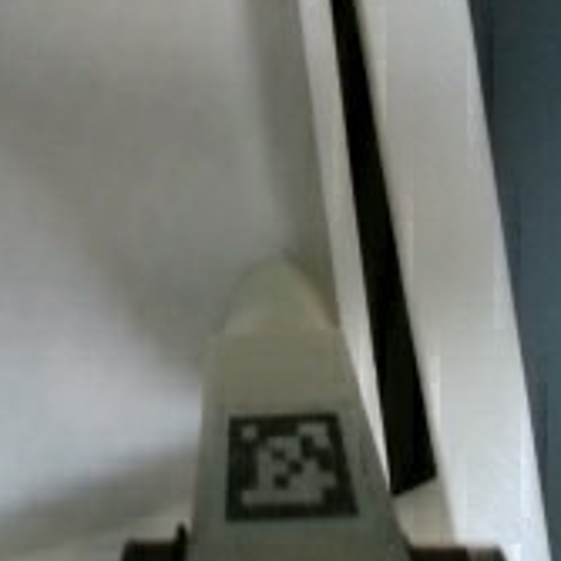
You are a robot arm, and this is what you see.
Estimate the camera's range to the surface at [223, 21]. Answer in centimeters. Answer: 14.1 centimeters.
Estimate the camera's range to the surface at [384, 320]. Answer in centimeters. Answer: 14.6 centimeters.
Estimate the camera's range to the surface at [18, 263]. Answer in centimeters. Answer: 15.4 centimeters.
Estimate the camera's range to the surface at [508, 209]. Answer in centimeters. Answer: 14.6 centimeters.
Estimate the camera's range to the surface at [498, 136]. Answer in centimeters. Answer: 14.4 centimeters.
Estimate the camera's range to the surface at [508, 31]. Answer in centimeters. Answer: 14.1 centimeters.
